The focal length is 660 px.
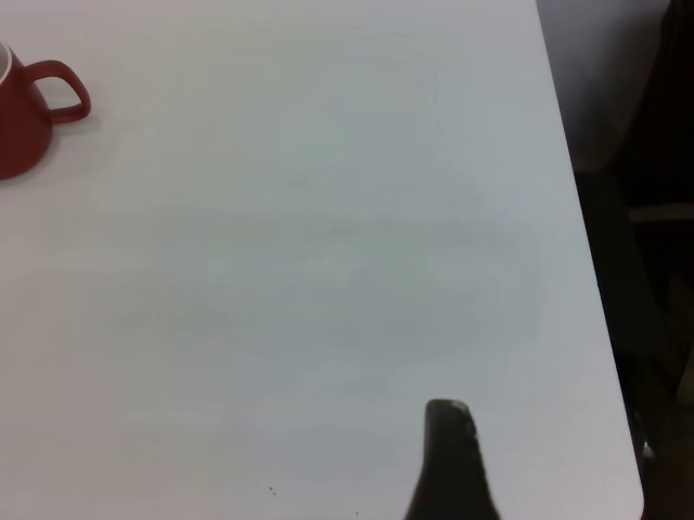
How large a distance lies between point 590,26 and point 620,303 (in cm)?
39.6

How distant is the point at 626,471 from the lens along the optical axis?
17.57 inches

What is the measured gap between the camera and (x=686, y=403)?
0.752 m

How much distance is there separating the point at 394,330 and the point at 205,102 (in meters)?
0.270

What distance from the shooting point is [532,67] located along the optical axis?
2.030ft

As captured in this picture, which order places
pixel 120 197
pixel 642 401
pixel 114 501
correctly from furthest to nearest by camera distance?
pixel 642 401 → pixel 120 197 → pixel 114 501

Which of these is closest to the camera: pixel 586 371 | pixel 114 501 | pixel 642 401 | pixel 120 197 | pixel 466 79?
pixel 114 501

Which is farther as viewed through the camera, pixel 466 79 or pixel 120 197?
pixel 466 79

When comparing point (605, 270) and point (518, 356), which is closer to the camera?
point (518, 356)

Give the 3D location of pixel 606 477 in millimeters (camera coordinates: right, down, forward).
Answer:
(177, 142, 444)

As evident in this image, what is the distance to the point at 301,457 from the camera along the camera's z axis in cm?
44.4

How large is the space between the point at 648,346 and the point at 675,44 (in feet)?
1.179

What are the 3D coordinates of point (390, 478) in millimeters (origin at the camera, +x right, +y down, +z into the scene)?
(33, 141, 440)

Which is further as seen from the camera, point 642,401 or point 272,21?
point 642,401

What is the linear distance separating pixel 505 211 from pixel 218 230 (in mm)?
234

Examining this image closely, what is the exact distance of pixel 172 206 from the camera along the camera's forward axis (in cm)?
53.5

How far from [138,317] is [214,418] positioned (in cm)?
9.7

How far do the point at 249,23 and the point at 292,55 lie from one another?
0.190 ft

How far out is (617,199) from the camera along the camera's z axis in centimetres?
67.2

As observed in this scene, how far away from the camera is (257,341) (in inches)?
18.99

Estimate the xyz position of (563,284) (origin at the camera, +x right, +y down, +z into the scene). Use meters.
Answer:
(0.171, 0.015, 0.512)

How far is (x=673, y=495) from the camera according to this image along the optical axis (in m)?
0.693

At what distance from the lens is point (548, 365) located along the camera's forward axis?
0.480 metres
